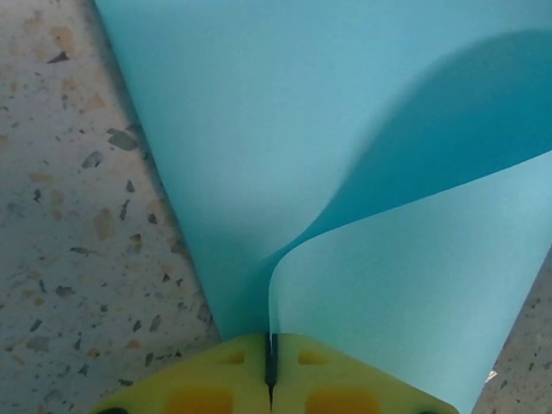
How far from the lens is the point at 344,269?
0.314ft

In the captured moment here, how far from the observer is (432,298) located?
0.104 meters

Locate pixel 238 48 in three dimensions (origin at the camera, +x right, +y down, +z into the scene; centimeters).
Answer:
(-0.7, -2.8, 8.0)

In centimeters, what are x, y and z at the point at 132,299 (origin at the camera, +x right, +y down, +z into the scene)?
(-2.6, 1.7, 8.4)

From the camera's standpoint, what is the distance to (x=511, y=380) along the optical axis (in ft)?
0.417

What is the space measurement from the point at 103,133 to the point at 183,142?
13 millimetres

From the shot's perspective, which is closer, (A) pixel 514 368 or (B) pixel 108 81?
(B) pixel 108 81

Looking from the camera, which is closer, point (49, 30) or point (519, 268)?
point (49, 30)

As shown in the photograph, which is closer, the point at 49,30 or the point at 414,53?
the point at 49,30

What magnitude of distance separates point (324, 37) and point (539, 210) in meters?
0.070

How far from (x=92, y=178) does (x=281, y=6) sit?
45mm

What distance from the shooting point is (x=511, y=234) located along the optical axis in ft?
0.360

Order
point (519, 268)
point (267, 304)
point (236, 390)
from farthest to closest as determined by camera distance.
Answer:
point (519, 268) > point (267, 304) > point (236, 390)

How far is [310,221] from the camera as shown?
92mm

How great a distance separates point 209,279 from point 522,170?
0.077 m

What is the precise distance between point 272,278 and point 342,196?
0.85 inches

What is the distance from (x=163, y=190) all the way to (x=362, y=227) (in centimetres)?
4.1

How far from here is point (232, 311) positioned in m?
0.090

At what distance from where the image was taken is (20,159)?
72 mm

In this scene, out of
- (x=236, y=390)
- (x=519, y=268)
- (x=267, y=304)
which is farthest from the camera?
(x=519, y=268)

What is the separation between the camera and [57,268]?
0.078 m

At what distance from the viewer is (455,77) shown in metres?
0.100

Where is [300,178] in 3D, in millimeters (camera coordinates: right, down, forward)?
(5, -6, 90)
